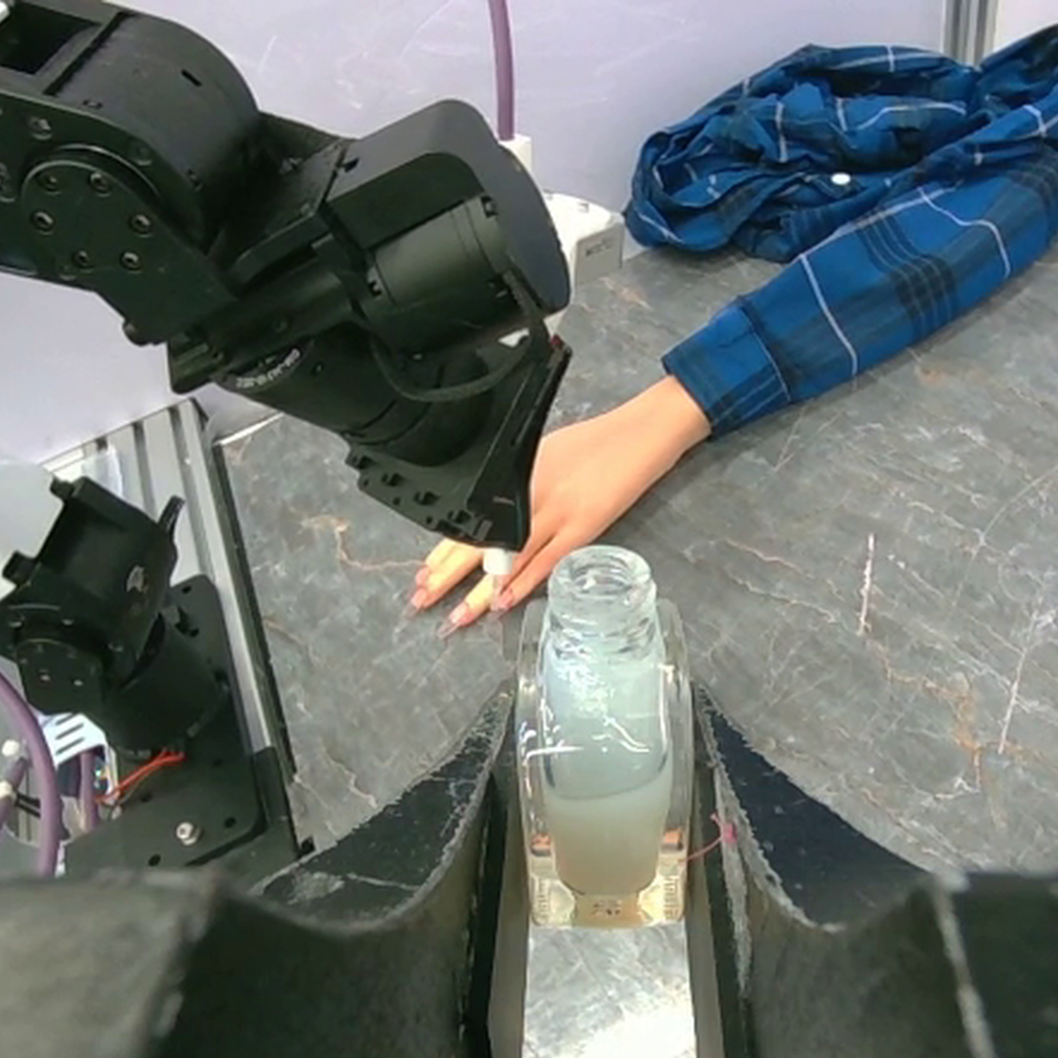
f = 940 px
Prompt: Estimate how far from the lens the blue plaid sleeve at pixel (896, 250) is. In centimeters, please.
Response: 57.5

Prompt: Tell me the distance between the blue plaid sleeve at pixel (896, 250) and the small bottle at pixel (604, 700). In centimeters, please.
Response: 54.3

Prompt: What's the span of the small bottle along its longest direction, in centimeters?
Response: 4.8

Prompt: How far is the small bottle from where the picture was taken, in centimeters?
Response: 10.7

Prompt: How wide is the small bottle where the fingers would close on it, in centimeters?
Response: 2.0

